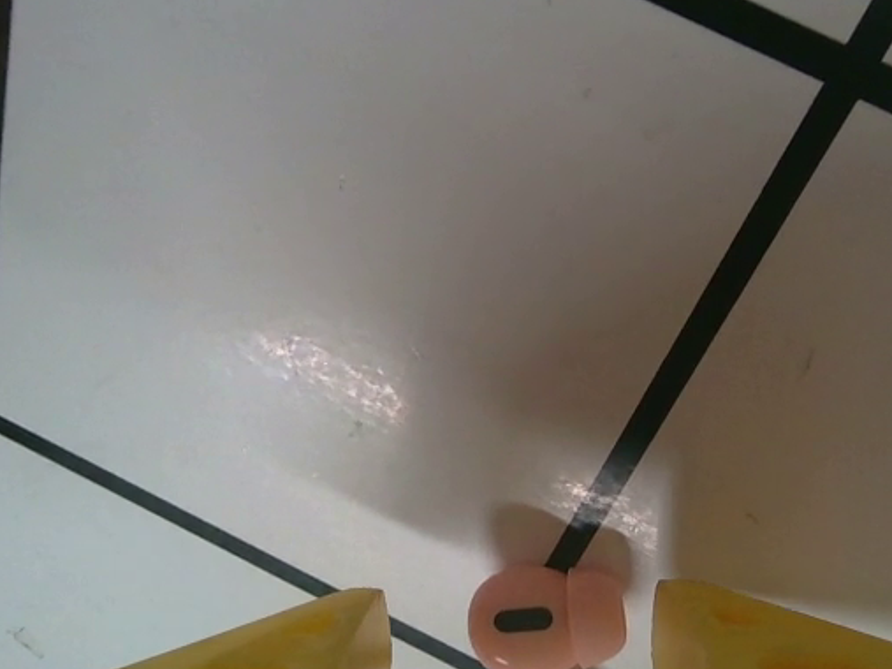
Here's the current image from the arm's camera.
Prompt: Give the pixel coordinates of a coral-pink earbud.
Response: (548, 627)

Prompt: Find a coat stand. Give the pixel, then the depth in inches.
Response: not in frame

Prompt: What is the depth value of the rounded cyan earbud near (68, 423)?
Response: not in frame

